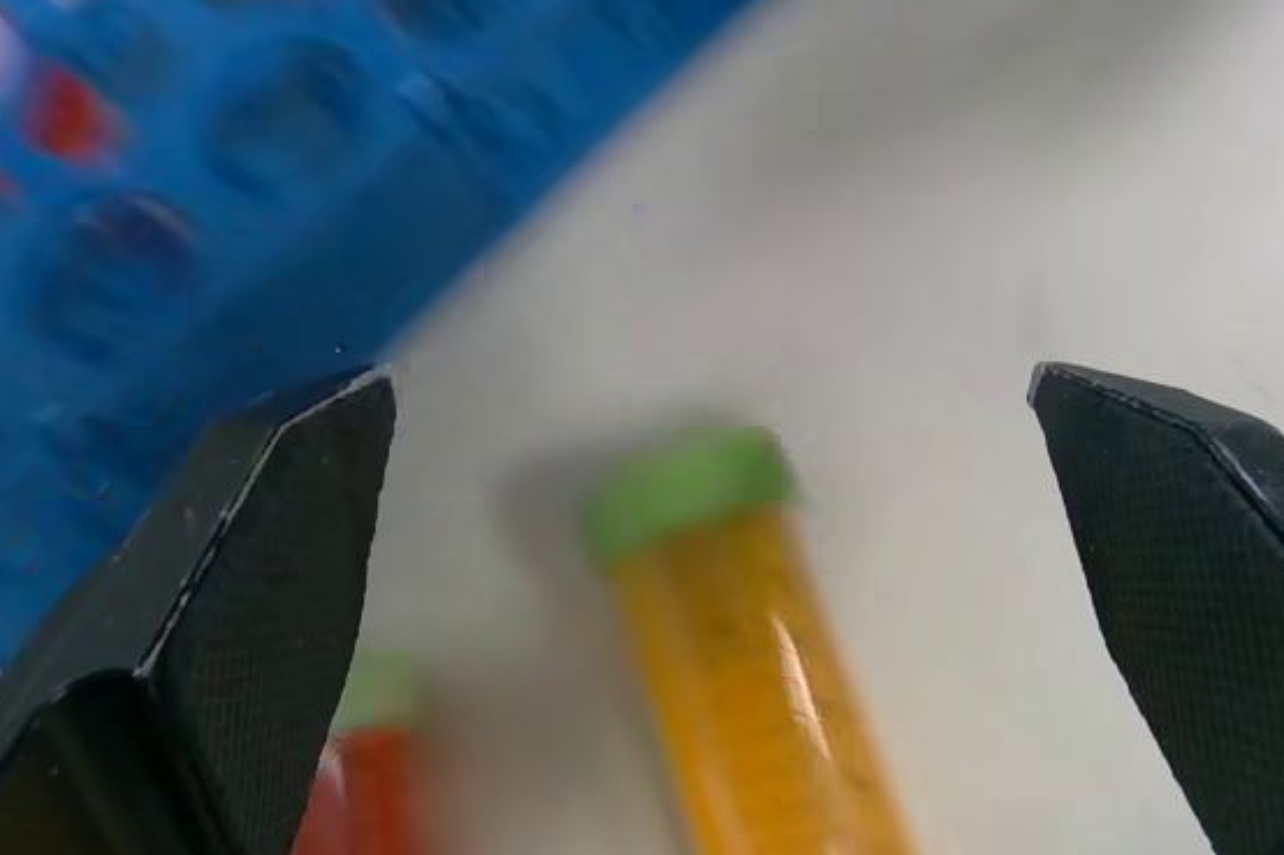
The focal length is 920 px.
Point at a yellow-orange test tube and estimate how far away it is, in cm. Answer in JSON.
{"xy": [779, 779], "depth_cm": 12.7}
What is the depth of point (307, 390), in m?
0.087
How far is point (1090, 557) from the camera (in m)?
0.090
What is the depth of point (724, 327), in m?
0.168
